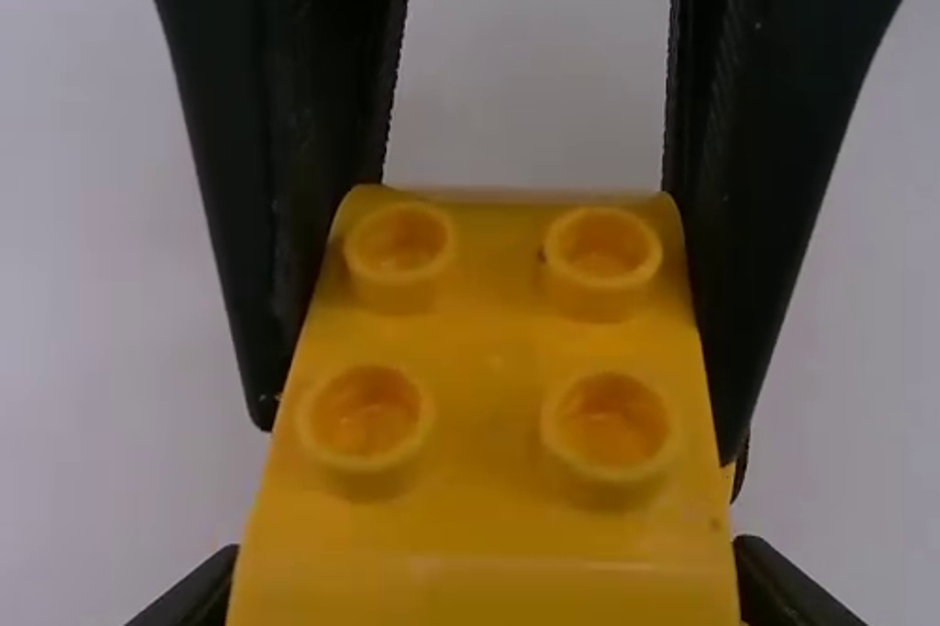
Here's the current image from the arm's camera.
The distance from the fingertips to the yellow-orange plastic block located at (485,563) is 4 centimeters.
